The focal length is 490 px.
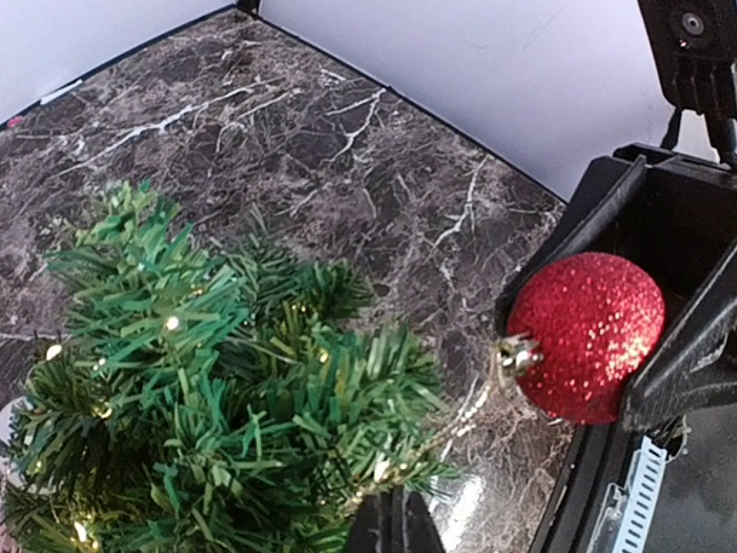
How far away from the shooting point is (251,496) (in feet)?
0.36

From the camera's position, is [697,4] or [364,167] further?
[364,167]

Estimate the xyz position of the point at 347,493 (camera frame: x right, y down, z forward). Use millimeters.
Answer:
(-6, 58, 122)

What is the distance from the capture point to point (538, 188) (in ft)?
2.07

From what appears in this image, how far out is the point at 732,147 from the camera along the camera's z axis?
132 millimetres

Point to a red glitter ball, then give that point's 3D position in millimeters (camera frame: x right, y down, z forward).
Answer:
[590,337], at (54, 15, 110)

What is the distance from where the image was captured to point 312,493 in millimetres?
120

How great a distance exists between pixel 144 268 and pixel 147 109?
0.51 m

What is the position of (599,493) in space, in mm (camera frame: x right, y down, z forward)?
(221, 213, 406)

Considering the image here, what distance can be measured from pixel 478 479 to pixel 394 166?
1.196ft

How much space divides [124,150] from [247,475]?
18.73 inches

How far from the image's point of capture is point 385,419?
0.435 feet

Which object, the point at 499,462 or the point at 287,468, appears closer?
the point at 287,468

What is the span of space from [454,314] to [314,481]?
375mm

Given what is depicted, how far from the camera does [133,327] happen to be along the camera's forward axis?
0.355 ft

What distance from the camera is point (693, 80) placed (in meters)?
0.12

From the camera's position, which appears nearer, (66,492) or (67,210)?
(66,492)

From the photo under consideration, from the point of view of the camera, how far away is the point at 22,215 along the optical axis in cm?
40.1
